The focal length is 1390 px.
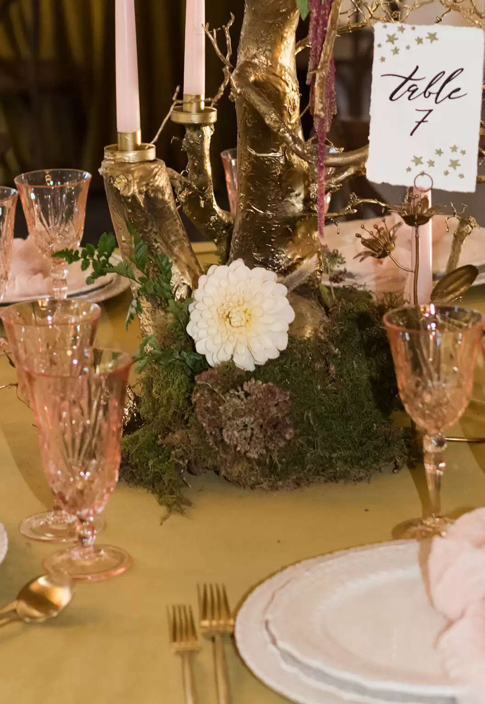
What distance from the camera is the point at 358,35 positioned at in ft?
18.0

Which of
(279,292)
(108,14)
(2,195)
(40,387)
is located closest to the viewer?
(40,387)

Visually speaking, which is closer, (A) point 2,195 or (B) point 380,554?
(B) point 380,554

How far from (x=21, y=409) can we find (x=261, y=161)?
0.38 meters

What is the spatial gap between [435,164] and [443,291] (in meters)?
0.12

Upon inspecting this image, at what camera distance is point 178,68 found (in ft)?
16.7

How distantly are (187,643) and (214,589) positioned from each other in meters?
0.08

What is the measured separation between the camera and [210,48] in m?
5.35

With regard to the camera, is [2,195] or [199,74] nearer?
[199,74]

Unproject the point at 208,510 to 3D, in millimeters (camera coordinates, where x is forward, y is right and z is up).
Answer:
(1191, -28, -133)

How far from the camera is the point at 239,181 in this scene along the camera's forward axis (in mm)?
1303

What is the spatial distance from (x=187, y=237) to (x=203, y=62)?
0.55 feet

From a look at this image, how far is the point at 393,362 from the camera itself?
1241mm

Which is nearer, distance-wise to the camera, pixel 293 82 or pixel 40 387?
pixel 40 387

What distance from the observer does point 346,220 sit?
2.24m

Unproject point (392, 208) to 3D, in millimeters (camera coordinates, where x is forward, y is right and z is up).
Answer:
(1217, 132, 126)

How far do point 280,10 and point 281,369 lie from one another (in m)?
0.32

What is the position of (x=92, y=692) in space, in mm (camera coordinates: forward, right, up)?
(920, -96, -219)

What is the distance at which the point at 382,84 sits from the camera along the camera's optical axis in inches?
45.4

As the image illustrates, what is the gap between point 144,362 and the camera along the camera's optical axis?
1.30 metres

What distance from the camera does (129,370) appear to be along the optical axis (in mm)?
1074

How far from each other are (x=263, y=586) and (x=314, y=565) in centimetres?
4

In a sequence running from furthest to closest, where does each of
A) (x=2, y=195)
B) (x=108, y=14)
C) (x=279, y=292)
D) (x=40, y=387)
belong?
(x=108, y=14) > (x=2, y=195) > (x=279, y=292) > (x=40, y=387)
